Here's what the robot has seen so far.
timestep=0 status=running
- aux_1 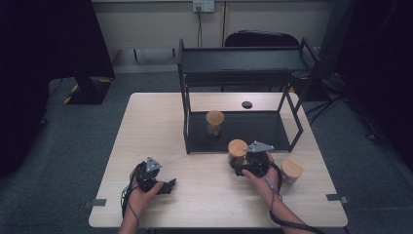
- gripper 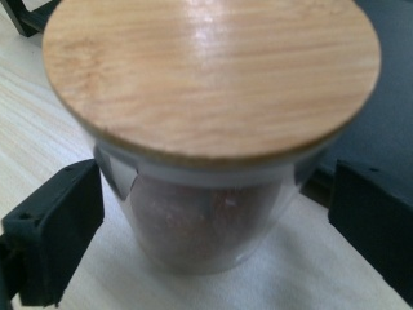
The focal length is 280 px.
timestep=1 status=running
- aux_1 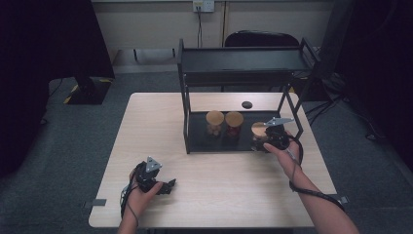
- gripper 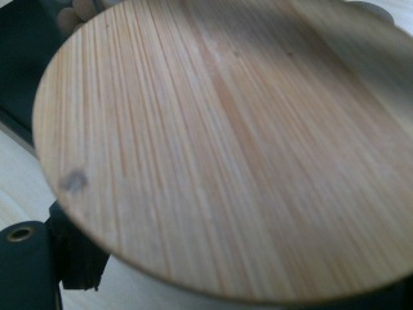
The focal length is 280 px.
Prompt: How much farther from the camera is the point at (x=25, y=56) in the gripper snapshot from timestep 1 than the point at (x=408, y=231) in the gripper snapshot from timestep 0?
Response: 140 millimeters.

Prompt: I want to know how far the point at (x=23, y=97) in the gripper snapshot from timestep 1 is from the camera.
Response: 185 millimeters.

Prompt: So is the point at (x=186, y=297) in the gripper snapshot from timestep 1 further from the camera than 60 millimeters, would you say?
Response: Yes.

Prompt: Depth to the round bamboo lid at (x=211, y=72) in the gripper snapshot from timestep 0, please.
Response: 51 millimeters.

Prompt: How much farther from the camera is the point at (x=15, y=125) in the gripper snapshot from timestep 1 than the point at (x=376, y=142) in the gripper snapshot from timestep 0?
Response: 26 millimeters.

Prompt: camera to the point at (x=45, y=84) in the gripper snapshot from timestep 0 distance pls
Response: 167 millimeters.

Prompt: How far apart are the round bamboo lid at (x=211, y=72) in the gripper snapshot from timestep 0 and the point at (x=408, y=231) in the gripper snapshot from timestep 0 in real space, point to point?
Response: 57 millimeters.

